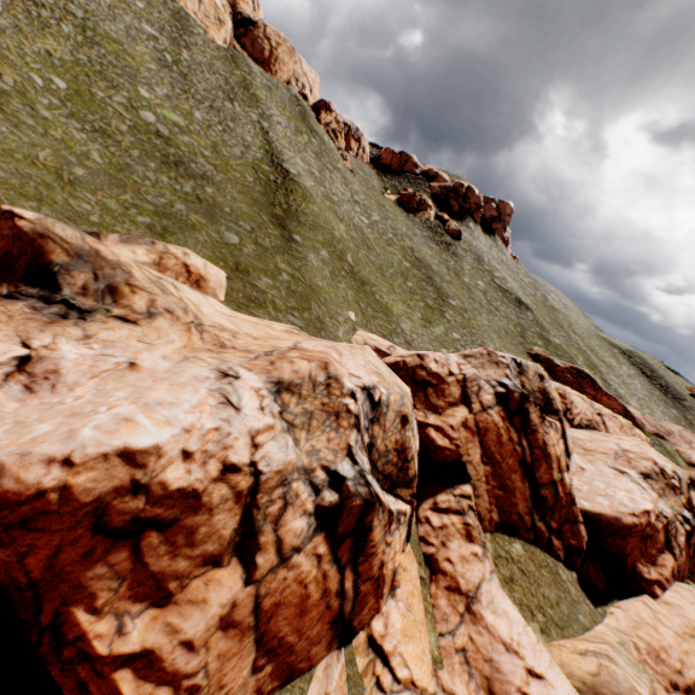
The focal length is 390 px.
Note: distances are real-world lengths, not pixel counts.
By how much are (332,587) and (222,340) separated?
402 inches

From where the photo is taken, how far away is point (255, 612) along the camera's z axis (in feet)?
33.3

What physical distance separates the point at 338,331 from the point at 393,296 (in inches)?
456

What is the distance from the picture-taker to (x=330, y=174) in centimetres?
4856

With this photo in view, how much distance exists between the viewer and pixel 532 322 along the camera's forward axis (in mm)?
57219

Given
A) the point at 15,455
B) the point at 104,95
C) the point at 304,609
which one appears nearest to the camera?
the point at 15,455

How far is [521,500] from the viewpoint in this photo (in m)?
22.8

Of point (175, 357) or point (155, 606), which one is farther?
point (175, 357)

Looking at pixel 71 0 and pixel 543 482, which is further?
pixel 71 0

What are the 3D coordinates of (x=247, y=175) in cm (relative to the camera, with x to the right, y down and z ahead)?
(-884, -1544, 3486)

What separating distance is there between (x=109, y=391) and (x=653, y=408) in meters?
74.4

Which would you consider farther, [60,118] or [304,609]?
[60,118]

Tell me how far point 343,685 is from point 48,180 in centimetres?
2676

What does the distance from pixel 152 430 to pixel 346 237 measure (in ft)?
108

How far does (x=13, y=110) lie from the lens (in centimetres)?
2242

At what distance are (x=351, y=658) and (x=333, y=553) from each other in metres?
4.63

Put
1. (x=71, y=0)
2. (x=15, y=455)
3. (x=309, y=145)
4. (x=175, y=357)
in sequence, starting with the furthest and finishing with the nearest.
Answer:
(x=309, y=145) → (x=71, y=0) → (x=175, y=357) → (x=15, y=455)

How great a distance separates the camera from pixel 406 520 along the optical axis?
16029 mm

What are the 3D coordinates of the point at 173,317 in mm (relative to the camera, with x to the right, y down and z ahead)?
(-7241, -1250, 16417)

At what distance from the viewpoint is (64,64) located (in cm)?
2794

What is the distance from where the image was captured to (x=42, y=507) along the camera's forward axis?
25.2 feet

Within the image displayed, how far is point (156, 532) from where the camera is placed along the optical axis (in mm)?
9190

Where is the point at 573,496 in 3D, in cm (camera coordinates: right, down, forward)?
(1453, 952, 2423)
